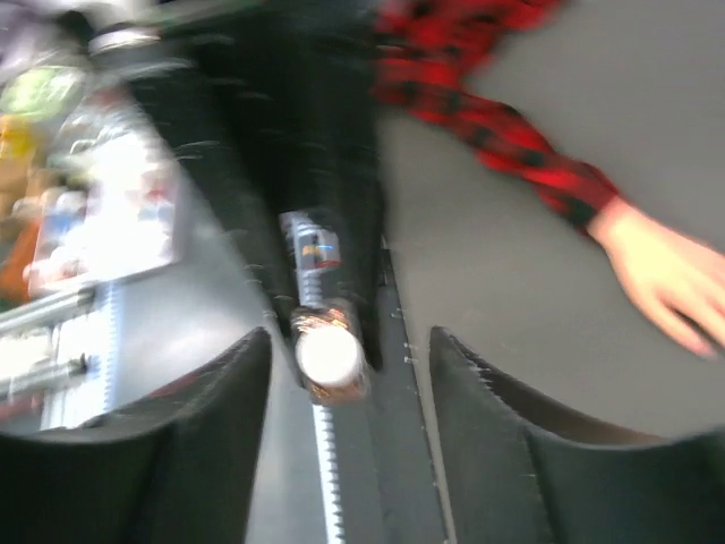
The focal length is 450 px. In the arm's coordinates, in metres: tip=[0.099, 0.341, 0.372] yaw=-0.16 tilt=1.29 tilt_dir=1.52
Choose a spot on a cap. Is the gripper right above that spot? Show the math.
Cap: pixel (329, 357)
Spot straight below the gripper: (362, 343)
Offset right in the image ≈ 0.006 m (measured parallel to the ground, though from here the point appears left of the landing spot)
Offset up in the image ≈ -0.015 m
Image right, in the arm's axes = (cos(yaw), sin(yaw)) = (cos(-0.16), sin(-0.16)) = (0.987, -0.159)
Image up, in the arm's axes = (-sin(yaw), cos(yaw)) = (0.159, 0.987)
Move = offset right × image right + offset up × image up = 0.006 × (0.987, -0.159) + (-0.015) × (0.159, 0.987) = (0.004, -0.016) m
New position = tip + move = (0.099, 0.341) + (0.004, -0.016) = (0.103, 0.325) m
Length of the move = √(0.004² + (-0.016)²) = 0.016 m
Lined up (within 0.02 m)? 0.016 < 0.02, so yes
